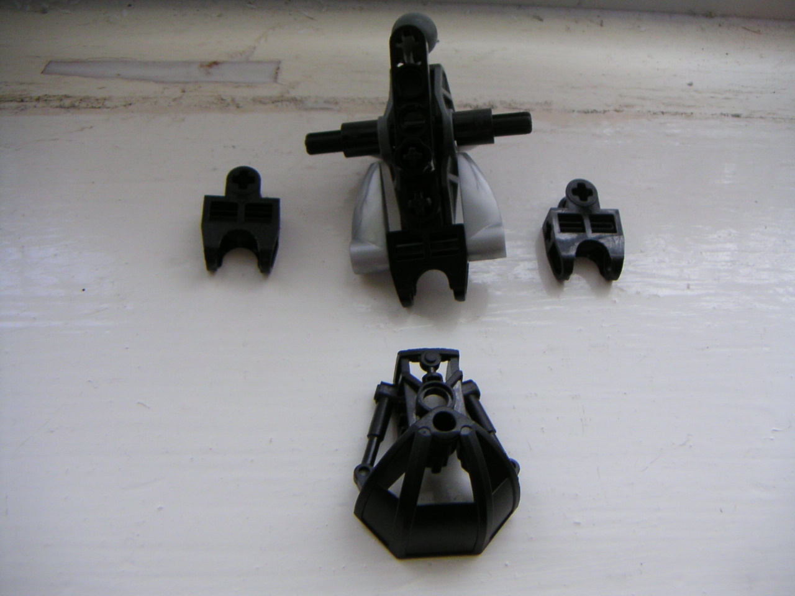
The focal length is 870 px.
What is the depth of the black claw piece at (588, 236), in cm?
20.1
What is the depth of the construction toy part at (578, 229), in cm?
20.1
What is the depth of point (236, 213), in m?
0.189
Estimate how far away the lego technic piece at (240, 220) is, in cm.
19.3
